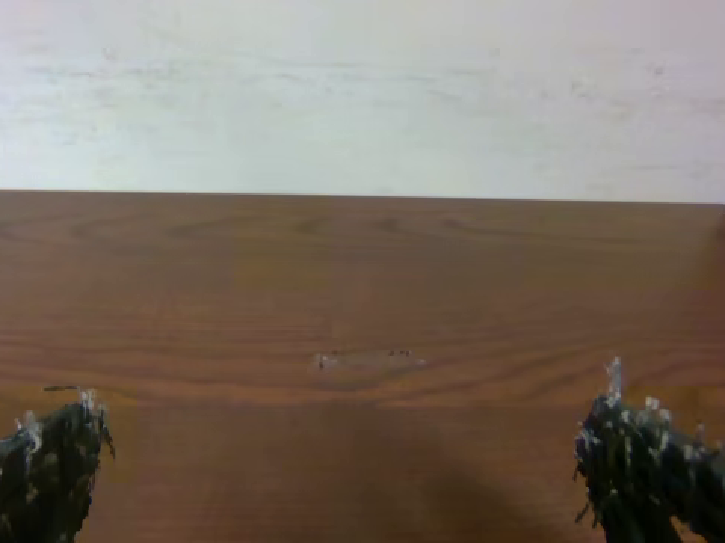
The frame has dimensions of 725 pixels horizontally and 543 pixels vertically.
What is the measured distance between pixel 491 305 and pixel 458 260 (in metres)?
0.076

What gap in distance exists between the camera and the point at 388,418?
0.319 meters

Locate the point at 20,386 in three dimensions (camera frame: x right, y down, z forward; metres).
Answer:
(-0.229, 0.078, 0.310)

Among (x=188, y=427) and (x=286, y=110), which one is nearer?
(x=188, y=427)

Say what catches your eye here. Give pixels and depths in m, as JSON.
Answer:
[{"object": "small pale scuff", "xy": [361, 359], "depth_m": 0.365}]

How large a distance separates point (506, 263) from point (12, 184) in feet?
1.932

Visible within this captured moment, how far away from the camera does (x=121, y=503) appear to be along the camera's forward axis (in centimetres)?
25.1

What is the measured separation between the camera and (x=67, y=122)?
54.1 centimetres

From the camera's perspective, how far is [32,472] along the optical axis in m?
0.072

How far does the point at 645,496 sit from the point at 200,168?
22.91 inches

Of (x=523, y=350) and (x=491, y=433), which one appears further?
(x=523, y=350)

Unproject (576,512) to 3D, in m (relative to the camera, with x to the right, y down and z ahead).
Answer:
(0.115, 0.131, 0.274)

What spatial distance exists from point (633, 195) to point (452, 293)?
0.361 meters

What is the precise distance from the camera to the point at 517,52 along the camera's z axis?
553mm

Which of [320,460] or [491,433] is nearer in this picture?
[320,460]

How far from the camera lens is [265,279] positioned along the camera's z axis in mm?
445

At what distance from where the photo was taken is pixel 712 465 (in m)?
0.070

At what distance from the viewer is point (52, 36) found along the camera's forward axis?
1.625 feet
